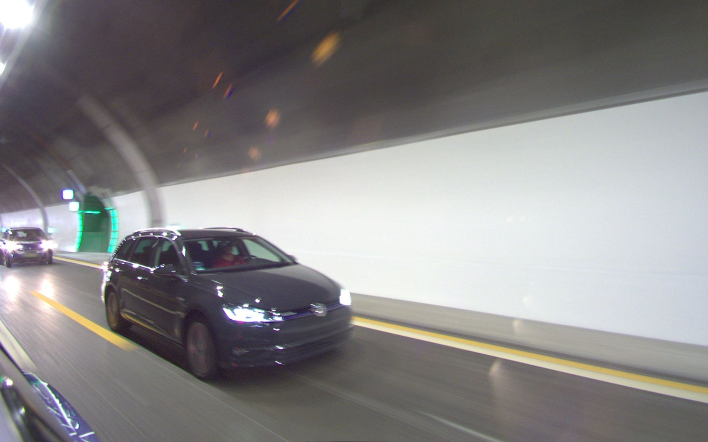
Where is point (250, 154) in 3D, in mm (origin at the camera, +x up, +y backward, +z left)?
(1776, -10268, 2744)

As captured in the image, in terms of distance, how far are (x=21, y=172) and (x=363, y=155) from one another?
28.8 m

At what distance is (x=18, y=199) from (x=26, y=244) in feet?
67.9

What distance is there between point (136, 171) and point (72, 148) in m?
5.24

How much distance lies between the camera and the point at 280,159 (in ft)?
31.4

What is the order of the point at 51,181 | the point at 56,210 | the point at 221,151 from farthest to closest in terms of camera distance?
the point at 56,210 > the point at 51,181 > the point at 221,151

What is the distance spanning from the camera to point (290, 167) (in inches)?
369

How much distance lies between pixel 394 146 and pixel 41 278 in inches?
461

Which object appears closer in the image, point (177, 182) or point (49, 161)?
point (177, 182)

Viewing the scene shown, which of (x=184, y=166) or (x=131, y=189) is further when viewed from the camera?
(x=131, y=189)

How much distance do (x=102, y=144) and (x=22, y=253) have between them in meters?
5.98

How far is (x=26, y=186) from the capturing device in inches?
1071

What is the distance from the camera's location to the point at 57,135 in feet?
56.5

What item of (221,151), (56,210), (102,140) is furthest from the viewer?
(56,210)

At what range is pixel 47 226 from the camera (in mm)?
28187

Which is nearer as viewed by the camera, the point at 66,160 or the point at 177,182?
the point at 177,182

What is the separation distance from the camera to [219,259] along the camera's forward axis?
6.15 meters

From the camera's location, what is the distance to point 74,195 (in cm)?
2176

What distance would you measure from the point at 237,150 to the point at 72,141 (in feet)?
38.1

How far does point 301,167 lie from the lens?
30.1 feet

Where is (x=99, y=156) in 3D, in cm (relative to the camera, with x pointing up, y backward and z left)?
(275, -1642, 1113)

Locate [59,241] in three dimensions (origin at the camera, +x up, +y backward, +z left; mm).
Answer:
(-1457, -25558, 20113)

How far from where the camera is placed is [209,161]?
38.3 ft
